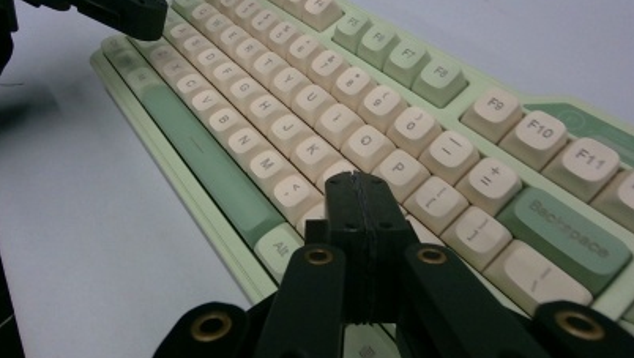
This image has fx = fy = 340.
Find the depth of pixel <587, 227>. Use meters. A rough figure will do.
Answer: Approximately 0.11 m.
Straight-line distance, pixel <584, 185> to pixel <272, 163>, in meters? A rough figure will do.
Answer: Approximately 0.12 m.
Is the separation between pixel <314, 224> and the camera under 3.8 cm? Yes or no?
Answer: No.
